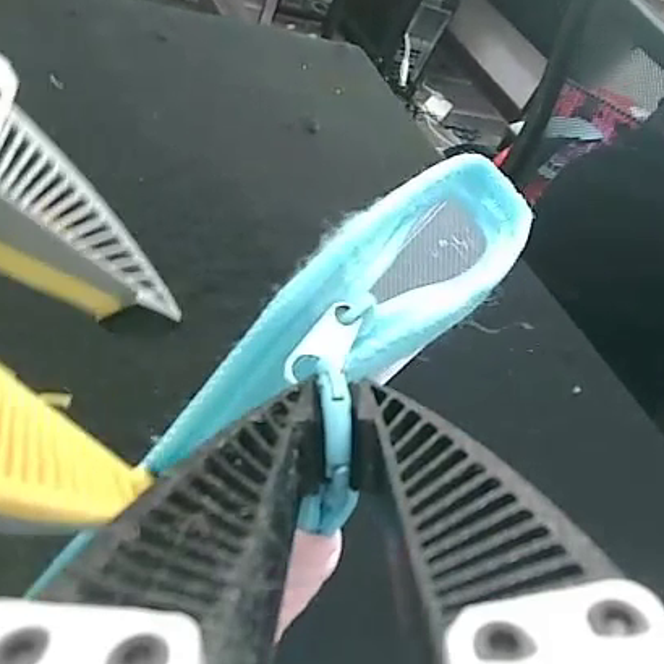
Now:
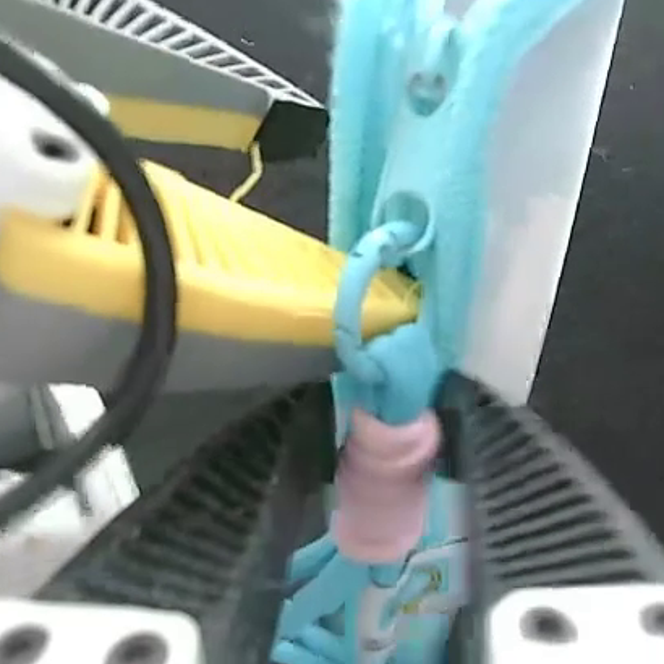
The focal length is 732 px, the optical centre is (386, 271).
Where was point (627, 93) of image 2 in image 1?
hidden
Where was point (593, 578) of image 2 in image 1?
on the gripper
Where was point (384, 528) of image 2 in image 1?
hidden
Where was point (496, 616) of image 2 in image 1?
on the gripper
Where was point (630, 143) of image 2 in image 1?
hidden
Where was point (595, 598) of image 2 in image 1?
on the gripper
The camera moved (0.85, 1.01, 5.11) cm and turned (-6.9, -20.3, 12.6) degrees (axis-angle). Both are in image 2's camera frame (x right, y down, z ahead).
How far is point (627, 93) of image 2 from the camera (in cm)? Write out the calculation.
Match in image 1: hidden, so can't triangulate
Depth ≈ 42.9 cm
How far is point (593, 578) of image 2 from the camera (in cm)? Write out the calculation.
Match in image 1: it moves with the camera, so can't triangulate
Depth ≈ 8.2 cm
